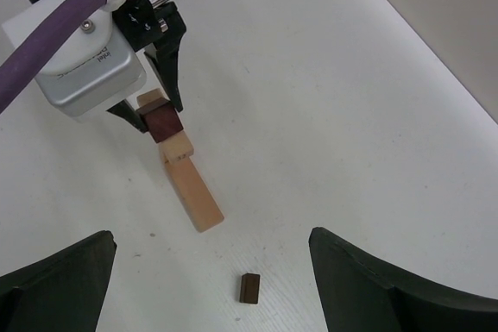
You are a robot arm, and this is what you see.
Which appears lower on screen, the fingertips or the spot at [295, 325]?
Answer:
The spot at [295, 325] is lower in the photo.
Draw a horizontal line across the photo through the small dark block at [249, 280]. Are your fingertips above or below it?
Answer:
The fingertips appear above the small dark block at [249, 280] in the photo.
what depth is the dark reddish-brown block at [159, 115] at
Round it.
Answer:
About 30 centimetres.
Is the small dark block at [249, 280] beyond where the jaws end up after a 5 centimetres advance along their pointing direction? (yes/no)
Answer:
yes
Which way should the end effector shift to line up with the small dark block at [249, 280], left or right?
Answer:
Looks like right.
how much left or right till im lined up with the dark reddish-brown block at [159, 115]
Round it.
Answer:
Best guess: 5 centimetres left.
